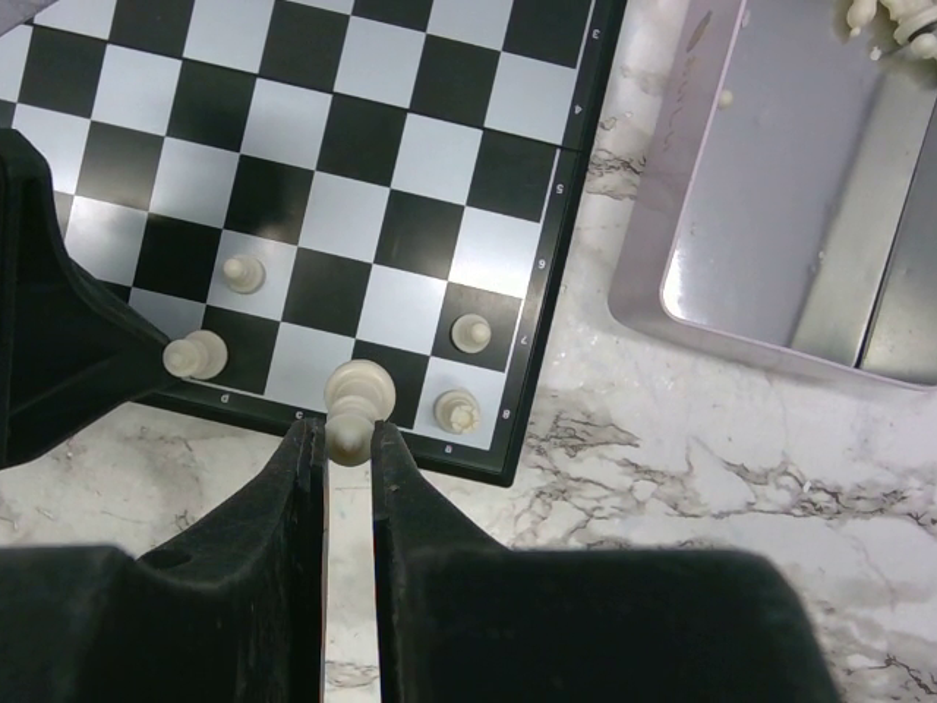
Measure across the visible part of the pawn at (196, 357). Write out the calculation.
Real size ≈ 1.8 cm
Edge pixels: (196, 331), (196, 378)
Size in the image = 378 − 331 = 47 px
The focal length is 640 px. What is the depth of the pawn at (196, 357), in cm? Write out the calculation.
Depth = focal length × real size ÷ size in the image = 640 × 1.8 ÷ 47 = 24.5 cm
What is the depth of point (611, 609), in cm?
3.2
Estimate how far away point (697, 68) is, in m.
0.249
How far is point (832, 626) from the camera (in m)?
0.285
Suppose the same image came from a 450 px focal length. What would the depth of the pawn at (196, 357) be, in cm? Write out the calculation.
Depth = focal length × real size ÷ size in the image = 450 × 1.8 ÷ 47 = 17.2 cm
